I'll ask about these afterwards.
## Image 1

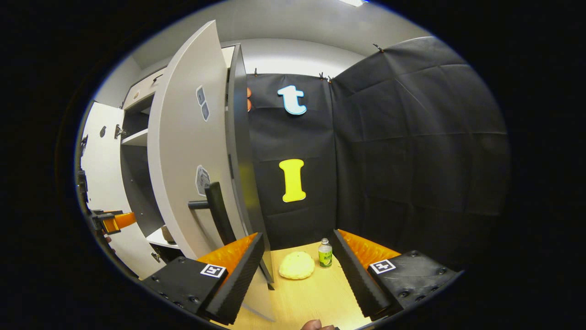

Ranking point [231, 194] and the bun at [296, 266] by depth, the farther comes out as the bun at [296, 266].
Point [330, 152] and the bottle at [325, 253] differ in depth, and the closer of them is the bottle at [325, 253].
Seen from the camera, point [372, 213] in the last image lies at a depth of 80 cm.
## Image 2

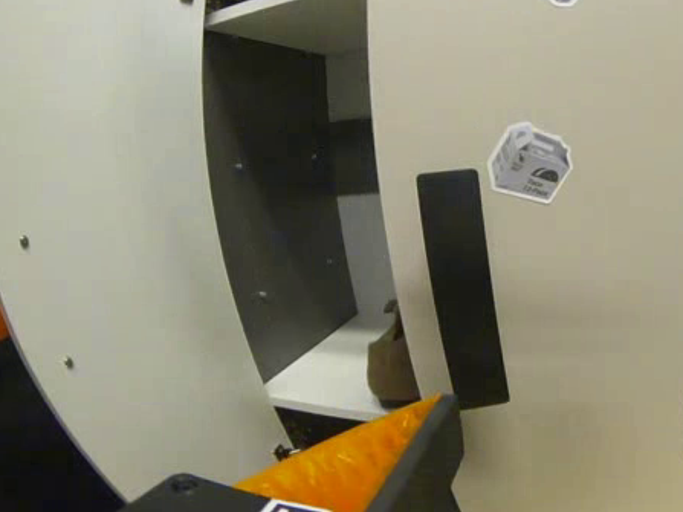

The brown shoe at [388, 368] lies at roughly 48 cm from the camera.
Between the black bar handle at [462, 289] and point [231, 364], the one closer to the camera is the black bar handle at [462, 289].
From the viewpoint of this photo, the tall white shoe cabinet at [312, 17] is 47 cm away.
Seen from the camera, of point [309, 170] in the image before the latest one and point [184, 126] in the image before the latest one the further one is point [309, 170] in the image before the latest one.
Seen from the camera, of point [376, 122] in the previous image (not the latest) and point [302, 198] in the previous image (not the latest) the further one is point [302, 198] in the previous image (not the latest).
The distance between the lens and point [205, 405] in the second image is 46 cm.
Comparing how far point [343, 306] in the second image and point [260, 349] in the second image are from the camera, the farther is point [343, 306] in the second image.
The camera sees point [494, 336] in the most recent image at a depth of 32 cm.
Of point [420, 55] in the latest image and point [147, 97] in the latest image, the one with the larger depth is point [147, 97] in the latest image.
